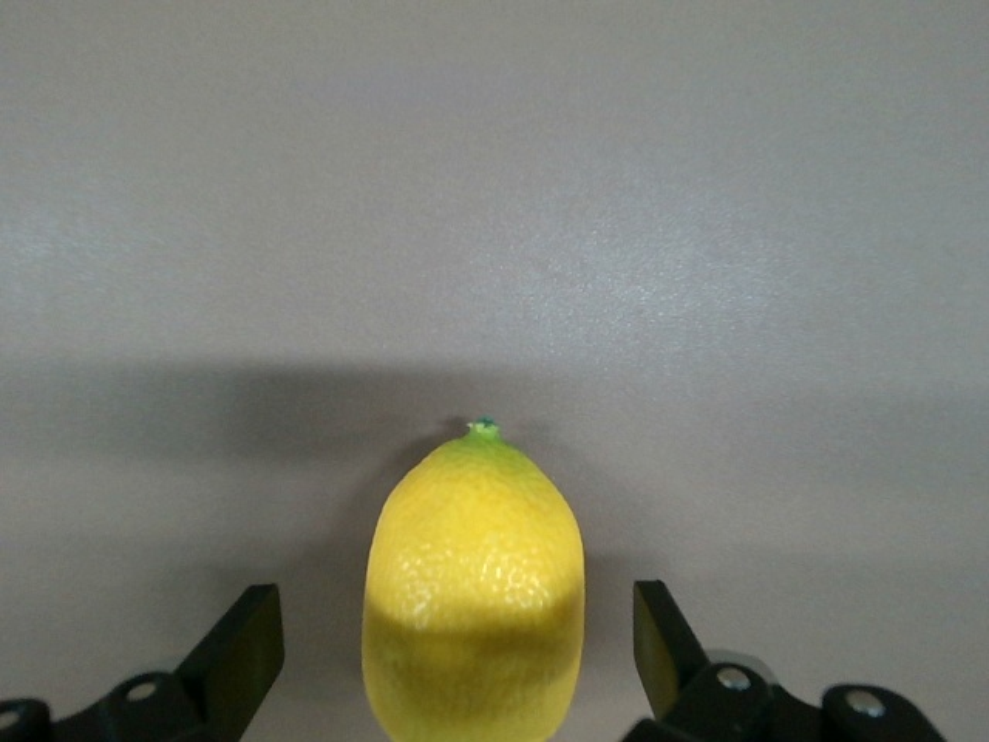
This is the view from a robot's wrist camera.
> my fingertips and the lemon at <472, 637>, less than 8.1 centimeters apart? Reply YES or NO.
YES
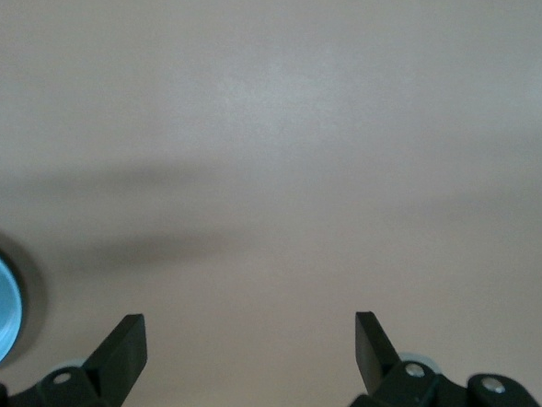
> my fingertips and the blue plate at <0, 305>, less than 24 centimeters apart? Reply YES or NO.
NO
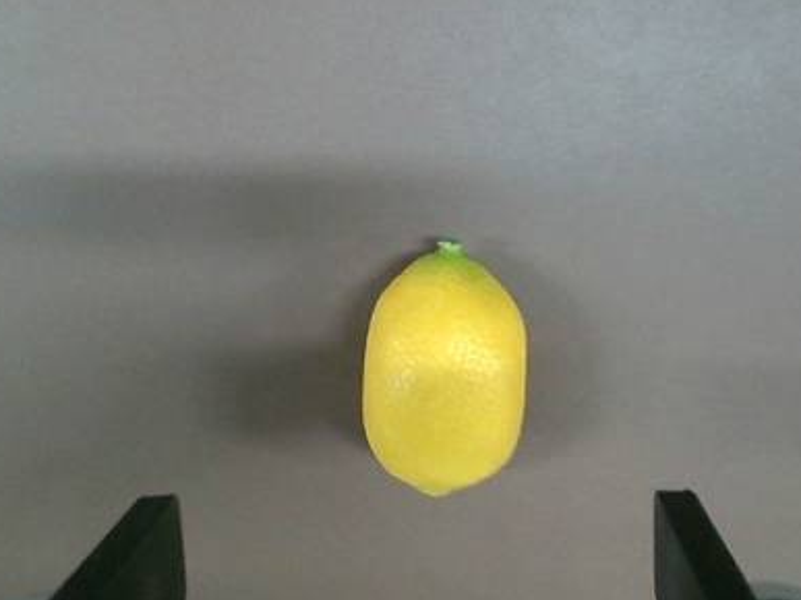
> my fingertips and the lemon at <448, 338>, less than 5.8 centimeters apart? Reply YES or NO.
NO
